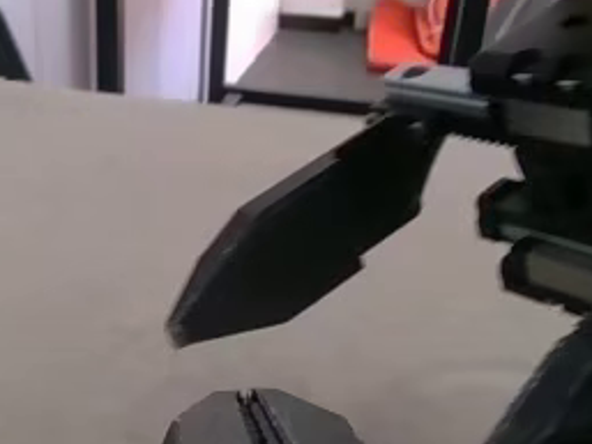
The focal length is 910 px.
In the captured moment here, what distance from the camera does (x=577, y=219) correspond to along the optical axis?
0.19 m

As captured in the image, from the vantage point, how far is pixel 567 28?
186mm

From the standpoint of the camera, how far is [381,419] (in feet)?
0.78

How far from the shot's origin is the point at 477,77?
0.621 ft

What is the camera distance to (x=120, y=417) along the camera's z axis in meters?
0.25

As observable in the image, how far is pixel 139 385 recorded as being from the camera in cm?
26.4

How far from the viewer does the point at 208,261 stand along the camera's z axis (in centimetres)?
19.5

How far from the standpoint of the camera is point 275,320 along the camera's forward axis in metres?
0.21
